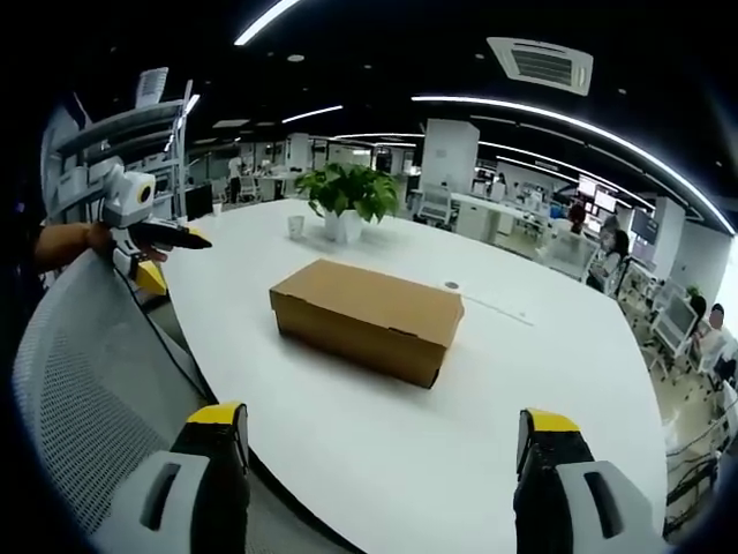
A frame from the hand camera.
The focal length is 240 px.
Query: What distance is the spot at pixel (554, 421) from the camera at? Answer in meters. Format: JSON
Result: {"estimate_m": 0.079}
Query: how far is the spot at pixel (503, 119) from the spot at pixel (554, 421) in real life
Answer in meters. Format: JSON
Result: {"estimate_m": 5.879}
Query: Compare the depth of the spot at pixel (344, 223) and the spot at pixel (533, 398); which is closer to the camera? Format: JSON
Result: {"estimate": "spot at pixel (533, 398)"}
Query: How much is the distance from the spot at pixel (533, 398) to the spot at pixel (347, 142)? Answer in meters. Format: JSON
Result: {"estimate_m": 6.496}
Query: Estimate the distance between the camera and the spot at pixel (503, 119). Answer in meters. Format: JSON
Result: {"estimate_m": 3.710}
Query: Find the depth of the spot at pixel (381, 236). Answer in meters. Format: JSON
Result: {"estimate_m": 1.007}
Query: Give me the depth of the spot at pixel (347, 142). Answer in meters. Format: JSON
Result: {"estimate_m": 5.262}
Query: please estimate depth for the spot at pixel (403, 386)
Answer in meters. Format: JSON
Result: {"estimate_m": 0.346}
